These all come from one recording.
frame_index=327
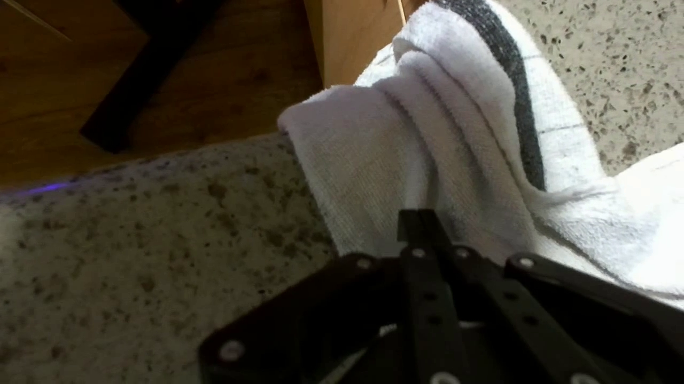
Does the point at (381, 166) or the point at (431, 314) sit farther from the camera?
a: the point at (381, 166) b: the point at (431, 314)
a

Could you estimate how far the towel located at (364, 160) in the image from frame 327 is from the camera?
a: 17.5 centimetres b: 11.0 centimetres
a

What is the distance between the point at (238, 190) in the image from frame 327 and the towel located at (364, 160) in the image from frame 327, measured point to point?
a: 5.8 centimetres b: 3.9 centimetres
a

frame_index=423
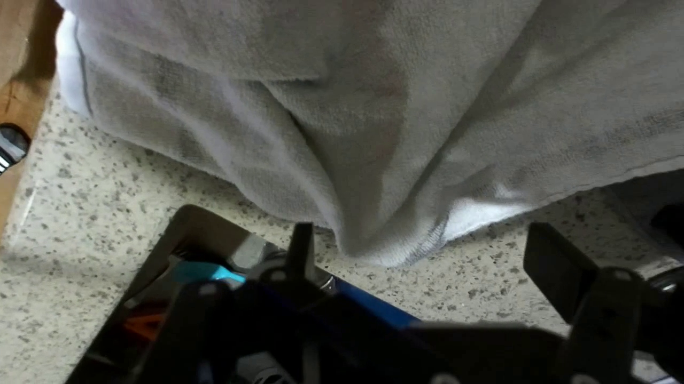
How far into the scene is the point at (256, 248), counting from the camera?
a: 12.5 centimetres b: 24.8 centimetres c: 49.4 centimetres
c

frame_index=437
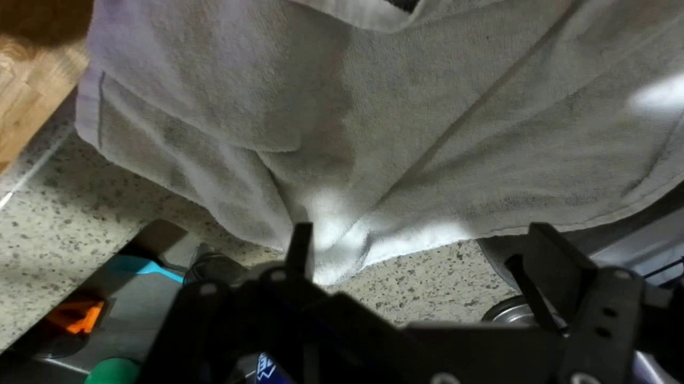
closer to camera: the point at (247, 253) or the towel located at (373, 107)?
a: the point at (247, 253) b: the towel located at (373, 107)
b

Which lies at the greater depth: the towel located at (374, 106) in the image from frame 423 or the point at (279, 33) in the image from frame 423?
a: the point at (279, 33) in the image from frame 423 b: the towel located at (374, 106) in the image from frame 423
b

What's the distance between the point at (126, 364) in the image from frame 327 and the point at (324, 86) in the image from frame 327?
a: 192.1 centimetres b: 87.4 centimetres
b

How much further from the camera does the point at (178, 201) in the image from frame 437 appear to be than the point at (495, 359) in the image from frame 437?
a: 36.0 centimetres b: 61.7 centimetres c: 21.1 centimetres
c

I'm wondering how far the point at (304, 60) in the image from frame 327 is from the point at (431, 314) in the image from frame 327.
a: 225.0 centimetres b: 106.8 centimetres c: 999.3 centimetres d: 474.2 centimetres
b

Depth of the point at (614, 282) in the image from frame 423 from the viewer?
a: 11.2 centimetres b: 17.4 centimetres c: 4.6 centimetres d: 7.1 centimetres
a

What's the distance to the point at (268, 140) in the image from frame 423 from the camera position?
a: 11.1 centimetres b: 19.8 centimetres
b

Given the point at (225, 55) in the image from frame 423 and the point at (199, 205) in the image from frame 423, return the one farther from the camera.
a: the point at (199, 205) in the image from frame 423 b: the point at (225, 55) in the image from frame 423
a

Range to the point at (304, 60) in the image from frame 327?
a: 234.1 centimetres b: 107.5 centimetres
b

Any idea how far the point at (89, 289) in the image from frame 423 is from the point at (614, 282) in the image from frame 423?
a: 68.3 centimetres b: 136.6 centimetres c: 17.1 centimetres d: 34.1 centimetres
d

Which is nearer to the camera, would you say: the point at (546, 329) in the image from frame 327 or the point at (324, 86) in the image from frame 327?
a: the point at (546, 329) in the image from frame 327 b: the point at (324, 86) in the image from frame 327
a

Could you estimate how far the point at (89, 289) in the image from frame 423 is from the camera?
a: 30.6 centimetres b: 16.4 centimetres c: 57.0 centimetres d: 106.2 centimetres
a

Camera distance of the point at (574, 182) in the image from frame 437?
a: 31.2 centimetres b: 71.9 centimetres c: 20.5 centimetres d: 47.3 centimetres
a

